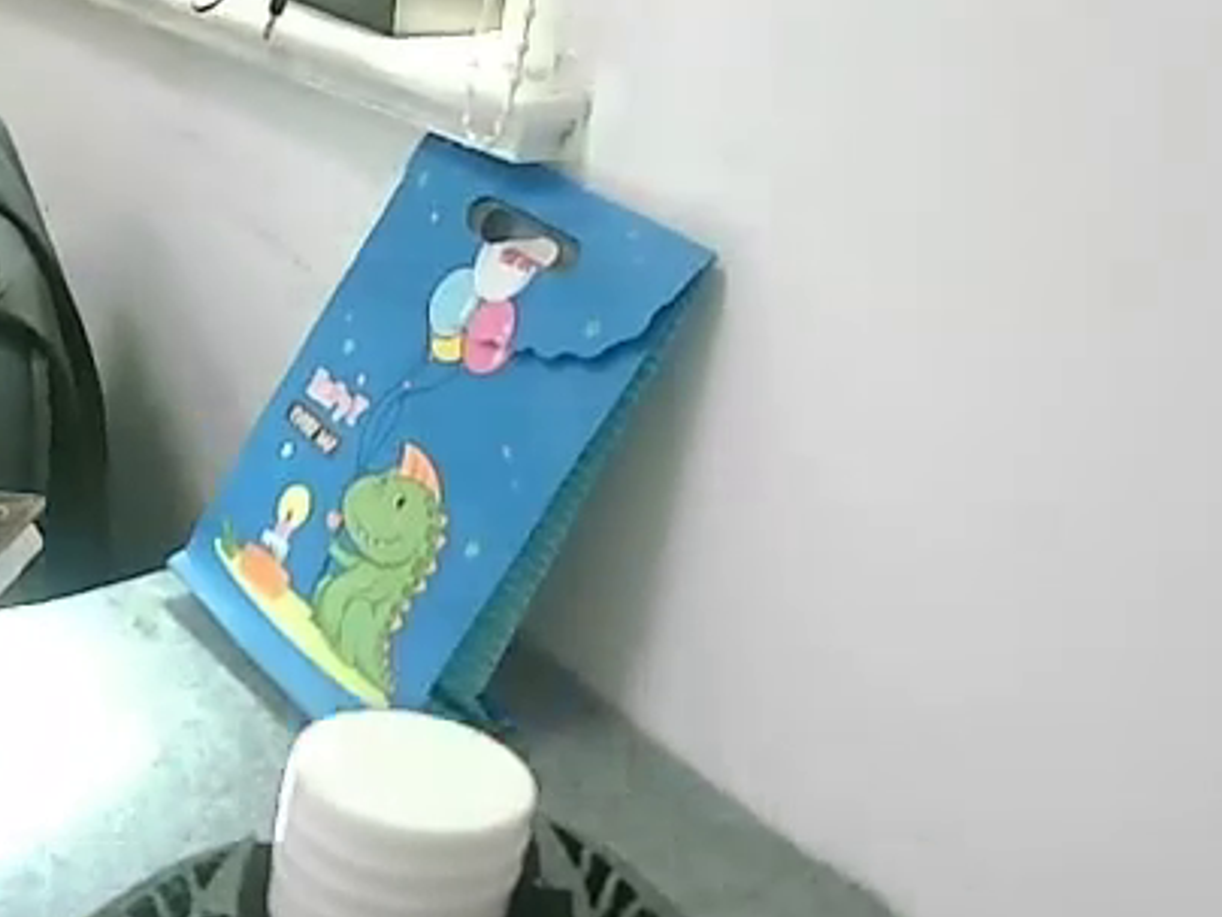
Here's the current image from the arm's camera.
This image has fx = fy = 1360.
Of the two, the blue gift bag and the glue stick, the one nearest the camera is the glue stick.
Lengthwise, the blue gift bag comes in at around 26.4 cm.
